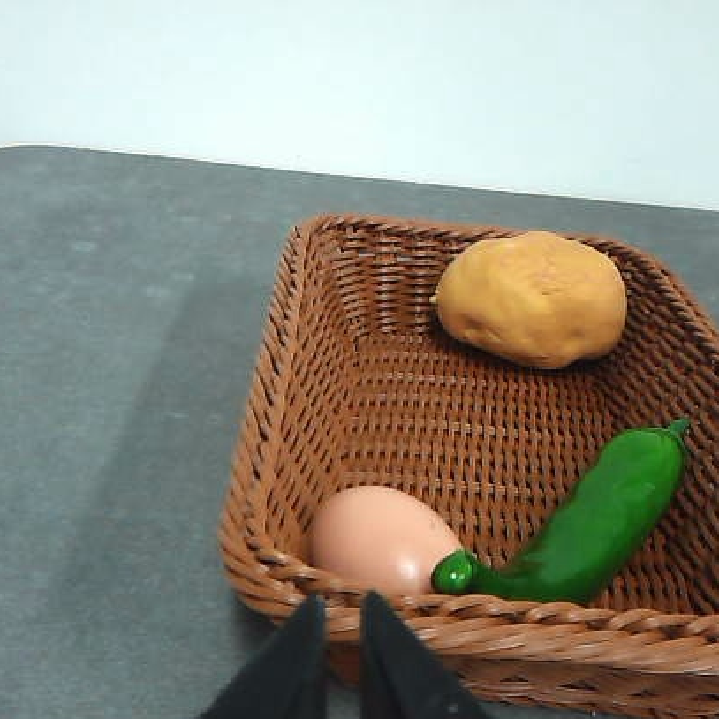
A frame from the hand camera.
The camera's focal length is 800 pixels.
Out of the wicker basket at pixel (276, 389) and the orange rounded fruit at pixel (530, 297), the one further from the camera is the orange rounded fruit.
